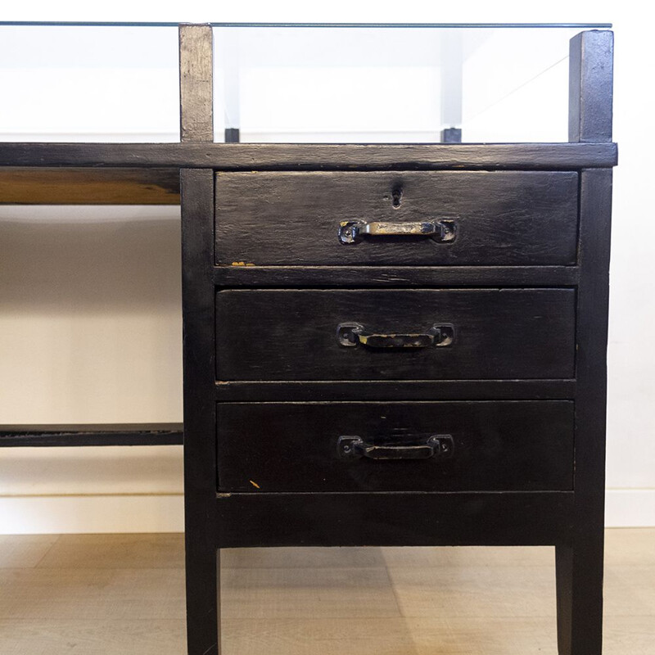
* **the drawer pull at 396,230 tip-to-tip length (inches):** 4.5
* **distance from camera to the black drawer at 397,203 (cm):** 97.4
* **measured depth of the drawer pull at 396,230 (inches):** 37.9
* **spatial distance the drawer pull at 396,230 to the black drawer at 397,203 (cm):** 3.1
